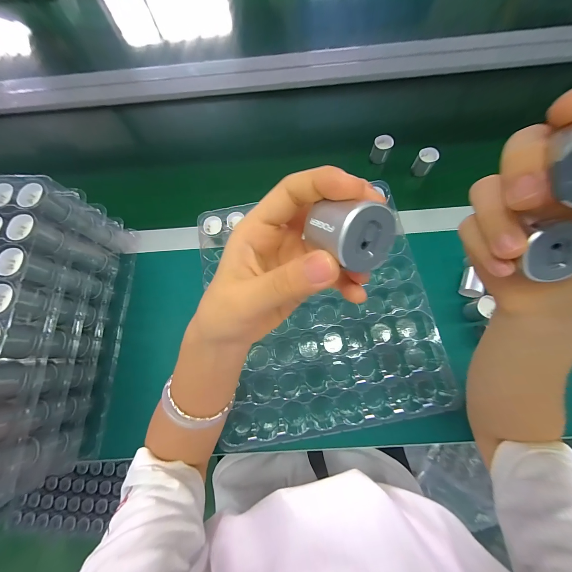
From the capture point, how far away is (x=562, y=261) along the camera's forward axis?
0.123 metres

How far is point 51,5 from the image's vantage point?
2.327ft

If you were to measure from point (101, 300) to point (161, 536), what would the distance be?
29.3 cm

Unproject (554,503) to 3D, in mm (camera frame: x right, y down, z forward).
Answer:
(207, 168, 201)

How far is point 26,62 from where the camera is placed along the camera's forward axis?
1177 millimetres

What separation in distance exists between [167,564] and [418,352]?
335 millimetres

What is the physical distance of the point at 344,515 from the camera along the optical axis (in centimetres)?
26.7

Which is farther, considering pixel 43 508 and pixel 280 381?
pixel 43 508

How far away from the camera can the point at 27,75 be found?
1.231 m

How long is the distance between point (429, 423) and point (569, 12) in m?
1.404

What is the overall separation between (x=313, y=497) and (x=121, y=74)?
1.760 meters

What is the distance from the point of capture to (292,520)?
26.8cm

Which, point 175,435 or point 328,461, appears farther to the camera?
point 328,461

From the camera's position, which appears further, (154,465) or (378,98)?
(378,98)

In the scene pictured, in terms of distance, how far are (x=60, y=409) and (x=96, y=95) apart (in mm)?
1734

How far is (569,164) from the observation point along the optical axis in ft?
0.285

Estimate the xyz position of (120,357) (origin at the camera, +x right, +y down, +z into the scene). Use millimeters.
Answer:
(-245, 106, 386)

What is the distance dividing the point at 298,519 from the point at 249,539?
0.071 meters

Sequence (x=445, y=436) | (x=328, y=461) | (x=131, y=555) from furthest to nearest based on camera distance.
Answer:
(x=328, y=461)
(x=445, y=436)
(x=131, y=555)

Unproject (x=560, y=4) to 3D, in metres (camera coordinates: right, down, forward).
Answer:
(0.867, -0.889, 0.822)

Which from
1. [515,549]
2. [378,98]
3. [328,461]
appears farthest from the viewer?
[378,98]

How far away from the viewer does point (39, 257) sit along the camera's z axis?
0.919 feet

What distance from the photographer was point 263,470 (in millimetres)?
409
